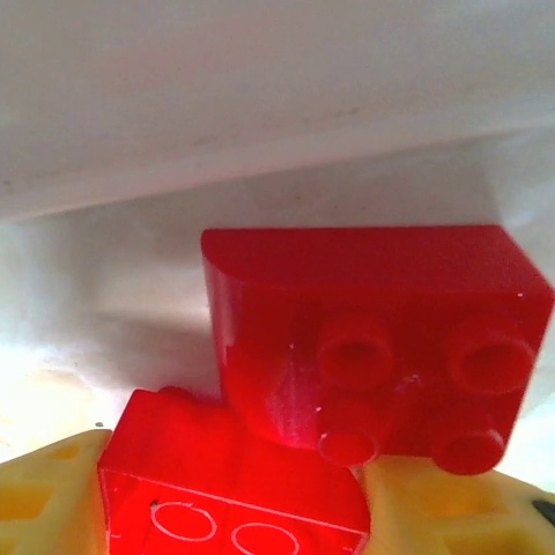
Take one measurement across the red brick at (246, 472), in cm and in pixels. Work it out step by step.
Actual size ≈ 4.3 cm
Edges: (98, 472), (352, 472)
Apparent size = 352 − 98 = 254 px
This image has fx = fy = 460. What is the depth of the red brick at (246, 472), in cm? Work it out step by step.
Depth = focal length × actual size ÷ apparent size = 460 × 4.3 ÷ 254 = 7.8 cm
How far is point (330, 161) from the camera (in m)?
0.07
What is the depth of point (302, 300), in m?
0.06
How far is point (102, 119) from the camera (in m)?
0.07
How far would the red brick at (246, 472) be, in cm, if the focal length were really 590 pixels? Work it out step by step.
Depth = focal length × actual size ÷ apparent size = 590 × 4.3 ÷ 254 = 10.0 cm
